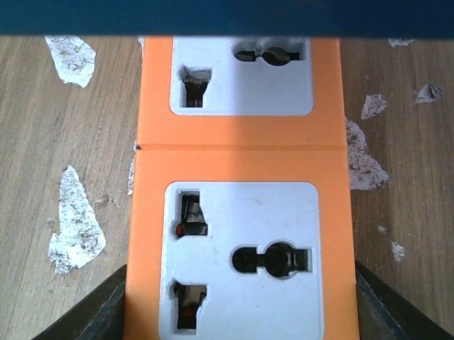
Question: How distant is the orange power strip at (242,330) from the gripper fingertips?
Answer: 2.2 centimetres

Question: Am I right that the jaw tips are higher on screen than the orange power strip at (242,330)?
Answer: yes

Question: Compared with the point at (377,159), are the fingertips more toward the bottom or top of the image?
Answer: bottom

